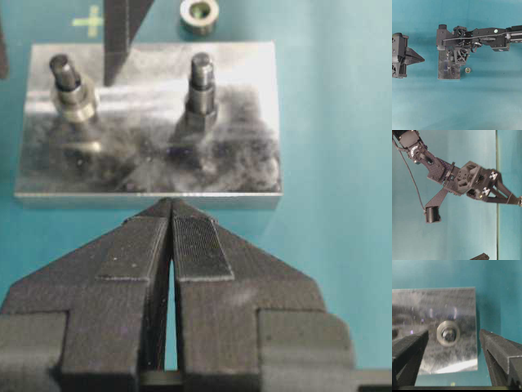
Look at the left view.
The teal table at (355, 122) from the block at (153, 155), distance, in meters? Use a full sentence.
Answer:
A string stretched from the teal table at (355, 122) to the block at (153, 155) would measure 0.128 m.
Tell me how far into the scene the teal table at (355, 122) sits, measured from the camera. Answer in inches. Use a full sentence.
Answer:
Relative to the camera, the teal table at (355, 122) sits at a depth of 12.7 in.
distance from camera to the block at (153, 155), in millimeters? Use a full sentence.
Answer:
The estimated depth of the block at (153, 155) from the camera is 290 mm.
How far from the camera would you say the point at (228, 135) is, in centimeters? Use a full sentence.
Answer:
The point at (228, 135) lies at roughly 29.4 cm from the camera.
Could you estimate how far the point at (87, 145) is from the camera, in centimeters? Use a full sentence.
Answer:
Seen from the camera, the point at (87, 145) lies at a depth of 29.2 cm.
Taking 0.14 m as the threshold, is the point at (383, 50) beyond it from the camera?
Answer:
Yes
